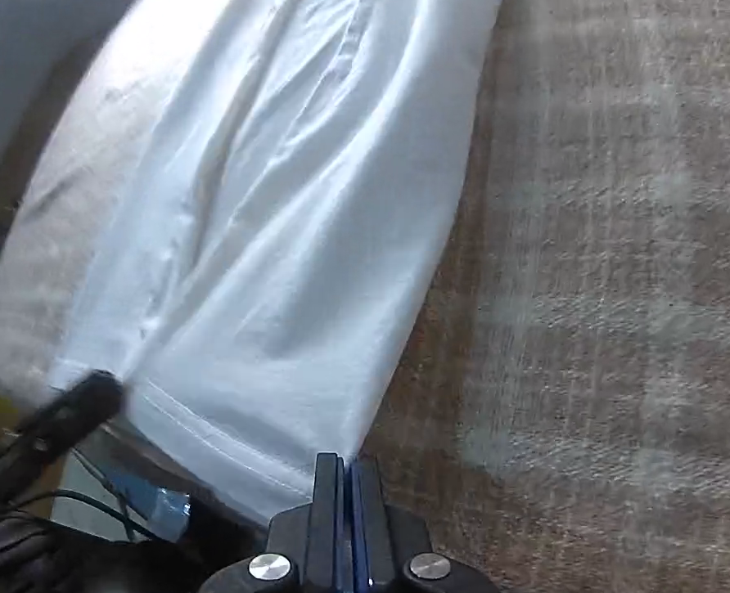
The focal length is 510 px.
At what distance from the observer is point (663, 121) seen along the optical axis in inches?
5.61

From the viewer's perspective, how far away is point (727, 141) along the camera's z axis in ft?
0.416

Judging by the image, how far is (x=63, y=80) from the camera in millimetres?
1927

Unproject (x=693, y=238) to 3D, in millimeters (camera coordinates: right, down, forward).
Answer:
(99, -19, 128)

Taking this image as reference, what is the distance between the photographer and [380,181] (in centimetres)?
15.9

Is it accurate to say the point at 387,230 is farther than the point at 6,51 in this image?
No

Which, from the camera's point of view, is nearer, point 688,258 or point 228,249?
point 688,258

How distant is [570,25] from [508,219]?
0.096m

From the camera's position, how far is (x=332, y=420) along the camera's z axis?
0.456ft

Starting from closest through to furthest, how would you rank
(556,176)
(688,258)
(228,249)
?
(688,258) → (556,176) → (228,249)

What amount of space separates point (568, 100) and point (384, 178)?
8.0 cm

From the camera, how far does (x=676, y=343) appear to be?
123 millimetres

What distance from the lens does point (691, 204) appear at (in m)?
0.131

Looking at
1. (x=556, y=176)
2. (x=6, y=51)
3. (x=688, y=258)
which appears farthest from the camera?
(x=6, y=51)

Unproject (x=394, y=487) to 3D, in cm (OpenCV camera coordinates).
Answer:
(1.0, 6.3, 15.8)

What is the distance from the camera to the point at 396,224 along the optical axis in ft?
0.512

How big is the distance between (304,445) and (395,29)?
16.8 cm

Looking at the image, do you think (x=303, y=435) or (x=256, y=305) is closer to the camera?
(x=303, y=435)

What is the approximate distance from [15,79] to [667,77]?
284.7 cm

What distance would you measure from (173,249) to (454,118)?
14.9 centimetres

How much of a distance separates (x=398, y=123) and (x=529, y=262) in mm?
63

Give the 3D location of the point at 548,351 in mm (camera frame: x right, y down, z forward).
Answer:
(56, 16, 145)

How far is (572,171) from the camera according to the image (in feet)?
0.522
